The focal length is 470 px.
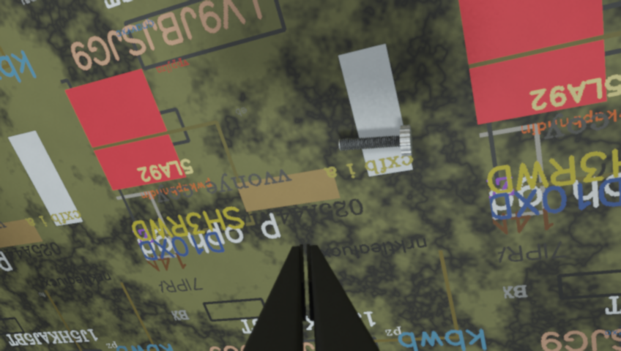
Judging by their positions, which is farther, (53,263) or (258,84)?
(53,263)

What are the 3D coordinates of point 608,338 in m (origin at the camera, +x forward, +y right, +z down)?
(0.247, 0.156, 0.085)

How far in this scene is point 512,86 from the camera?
0.672 ft

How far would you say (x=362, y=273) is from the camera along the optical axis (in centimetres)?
26.6

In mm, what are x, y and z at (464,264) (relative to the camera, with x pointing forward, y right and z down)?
(248, 81, 47)

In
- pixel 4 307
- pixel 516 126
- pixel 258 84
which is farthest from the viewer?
pixel 4 307

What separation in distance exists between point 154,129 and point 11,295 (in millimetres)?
199

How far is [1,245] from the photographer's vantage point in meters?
0.327

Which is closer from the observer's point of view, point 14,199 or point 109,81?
point 109,81

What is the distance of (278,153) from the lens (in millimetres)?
245

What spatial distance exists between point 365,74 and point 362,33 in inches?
0.72

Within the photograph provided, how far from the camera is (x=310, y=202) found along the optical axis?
10.00 inches

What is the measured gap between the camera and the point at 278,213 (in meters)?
0.262

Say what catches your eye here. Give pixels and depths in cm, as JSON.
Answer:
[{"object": "bolt", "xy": [381, 142], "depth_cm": 22.0}]

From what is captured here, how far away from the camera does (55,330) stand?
35.4 centimetres

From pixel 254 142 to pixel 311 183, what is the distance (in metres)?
0.037

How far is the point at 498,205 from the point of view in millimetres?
230

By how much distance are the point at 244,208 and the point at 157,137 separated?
0.061 m
